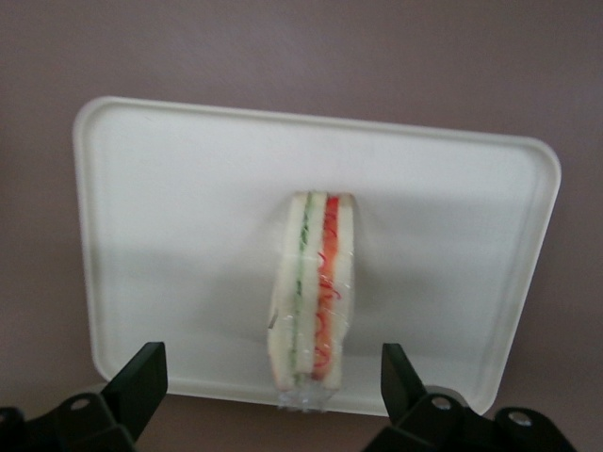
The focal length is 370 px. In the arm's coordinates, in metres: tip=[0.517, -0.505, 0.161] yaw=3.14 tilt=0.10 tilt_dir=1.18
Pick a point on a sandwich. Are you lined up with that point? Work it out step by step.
Sandwich: at (311, 293)
Spot straight below the gripper: (291, 267)
Offset right in the picture ≈ 0.014 m
Offset up in the picture ≈ -0.014 m
Picture right, in the arm's axes = (cos(yaw), sin(yaw)) = (cos(3.14), sin(3.14)) = (-1.000, 0.002)
Picture up, in the arm's axes = (-sin(yaw), cos(yaw)) = (-0.002, -1.000)
Move = offset right × picture right + offset up × picture up = 0.014 × (-1.000, 0.002) + (-0.014) × (-0.002, -1.000) = (-0.014, 0.014) m
Target = tip + move = (0.517, -0.505) + (-0.014, 0.014) = (0.503, -0.491) m
Length of the move = √((-0.014)² + 0.014²) = 0.01980 m
Lined up (within 0.02 m)? 0.01980 < 0.02, so yes
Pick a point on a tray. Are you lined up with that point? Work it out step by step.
Tray: at (170, 188)
Spot straight below the gripper: (291, 267)
Offset right in the picture ≈ -0.103 m
Offset up in the picture ≈ 0.051 m
Picture right, in the arm's axes = (cos(yaw), sin(yaw)) = (cos(3.14), sin(3.14)) = (-1.000, 0.002)
Picture up, in the arm's axes = (-sin(yaw), cos(yaw)) = (-0.002, -1.000)
Move = offset right × picture right + offset up × picture up = -0.103 × (-1.000, 0.002) + 0.051 × (-0.002, -1.000) = (0.103, -0.051) m
Target = tip + move = (0.517, -0.505) + (0.103, -0.051) = (0.620, -0.556) m
Length of the move = √(0.103² + (-0.051)²) = 0.115 m
Lined up (within 0.02 m)? 0.115 ≥ 0.02, so no
